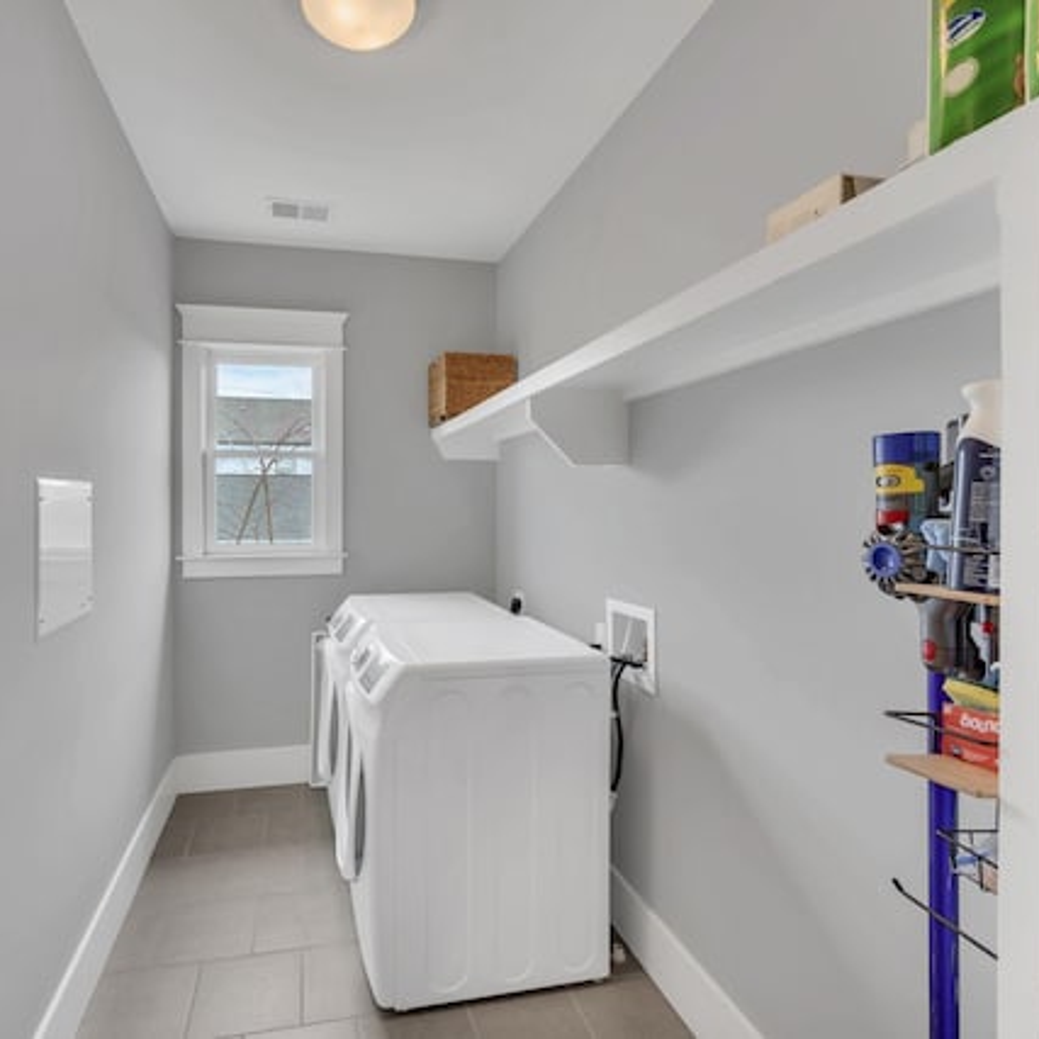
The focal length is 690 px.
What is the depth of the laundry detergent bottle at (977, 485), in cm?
70.0
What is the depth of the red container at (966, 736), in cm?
75.3
